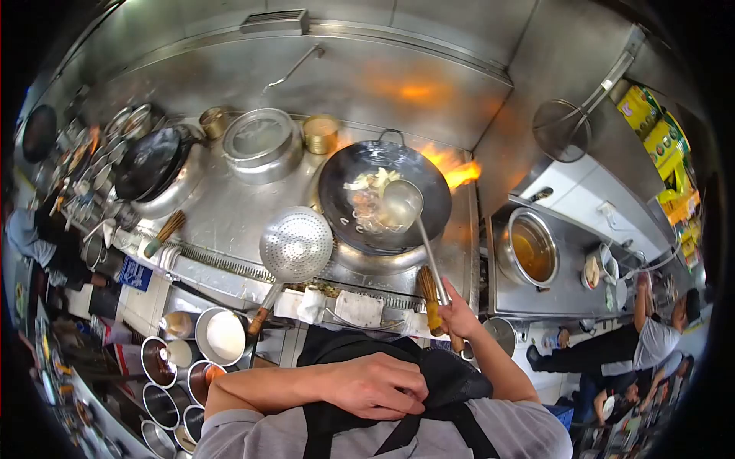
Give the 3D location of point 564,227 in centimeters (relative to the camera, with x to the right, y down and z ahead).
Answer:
(112.6, -2.9, 94.8)

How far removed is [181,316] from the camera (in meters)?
0.50

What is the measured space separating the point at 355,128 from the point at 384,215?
0.56 meters

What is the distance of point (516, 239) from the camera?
758 mm

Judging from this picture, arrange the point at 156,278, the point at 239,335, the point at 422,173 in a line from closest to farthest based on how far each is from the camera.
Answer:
1. the point at 239,335
2. the point at 422,173
3. the point at 156,278

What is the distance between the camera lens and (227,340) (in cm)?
55.4

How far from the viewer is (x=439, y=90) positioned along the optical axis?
2.808 ft

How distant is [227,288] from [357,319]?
0.46 m

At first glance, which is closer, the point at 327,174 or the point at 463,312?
the point at 463,312

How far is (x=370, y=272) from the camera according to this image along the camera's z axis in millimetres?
822

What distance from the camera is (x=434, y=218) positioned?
762mm

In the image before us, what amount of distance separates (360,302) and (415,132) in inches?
34.00

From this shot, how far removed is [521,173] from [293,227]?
843 mm

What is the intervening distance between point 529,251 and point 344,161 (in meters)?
0.79

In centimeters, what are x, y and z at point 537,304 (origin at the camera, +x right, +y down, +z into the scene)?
(70.2, 29.1, 71.8)

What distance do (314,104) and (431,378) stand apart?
1135 mm

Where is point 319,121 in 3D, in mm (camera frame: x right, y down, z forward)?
(-186, -478, 925)

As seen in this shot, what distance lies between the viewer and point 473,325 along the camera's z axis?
43.5 cm

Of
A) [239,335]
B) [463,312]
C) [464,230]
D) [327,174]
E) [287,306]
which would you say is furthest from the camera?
[464,230]

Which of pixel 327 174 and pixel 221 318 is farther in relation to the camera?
pixel 327 174

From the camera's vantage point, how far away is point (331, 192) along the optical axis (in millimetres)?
754

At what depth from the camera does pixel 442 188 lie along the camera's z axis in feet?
2.56

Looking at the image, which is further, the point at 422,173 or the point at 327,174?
the point at 422,173
